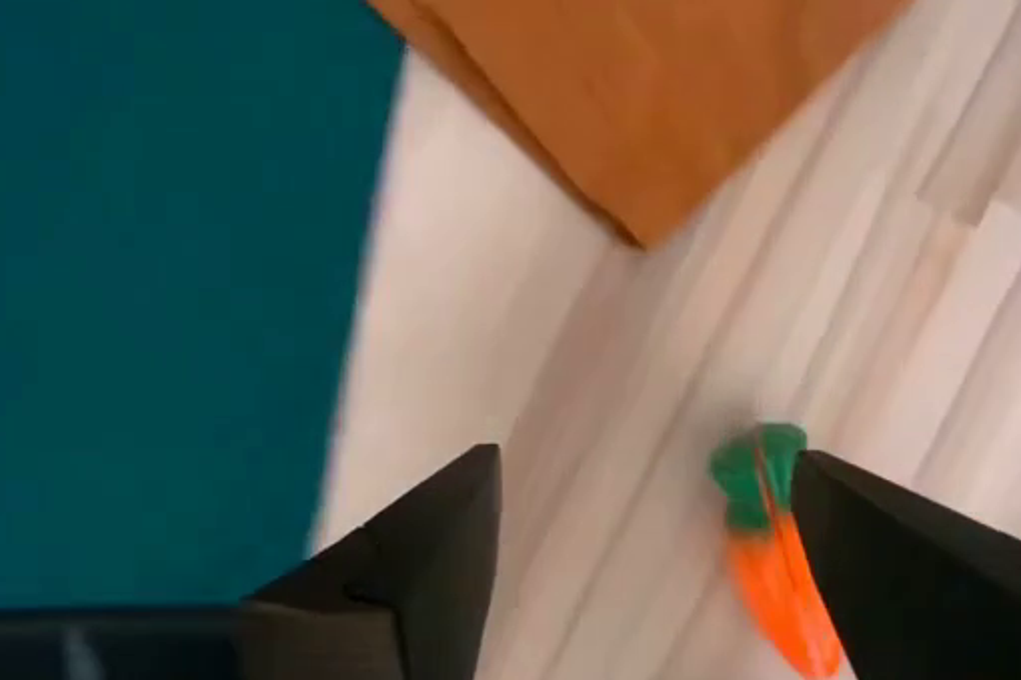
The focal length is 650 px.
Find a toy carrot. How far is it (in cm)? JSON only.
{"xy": [753, 461], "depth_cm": 20.6}
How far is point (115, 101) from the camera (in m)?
0.20
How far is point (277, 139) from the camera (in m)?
0.20
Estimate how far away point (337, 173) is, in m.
0.21
